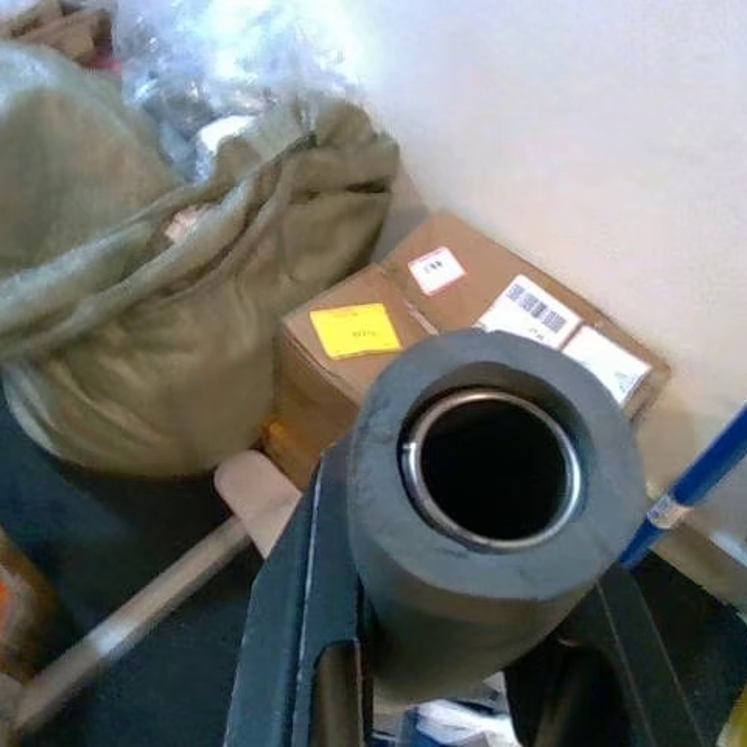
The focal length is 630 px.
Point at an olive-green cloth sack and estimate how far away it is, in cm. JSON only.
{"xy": [44, 249], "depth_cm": 66.8}
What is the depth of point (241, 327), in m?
0.734
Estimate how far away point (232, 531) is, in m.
0.888
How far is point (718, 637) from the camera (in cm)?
89.2
